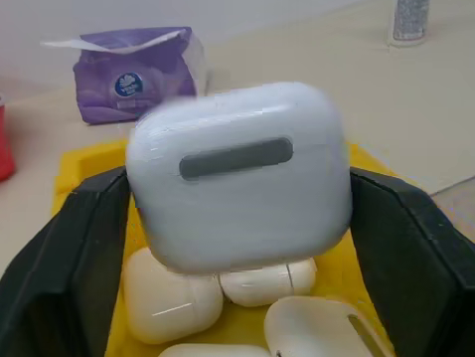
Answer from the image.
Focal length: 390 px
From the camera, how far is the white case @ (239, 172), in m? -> 0.087 meters
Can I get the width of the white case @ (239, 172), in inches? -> 1.9 inches
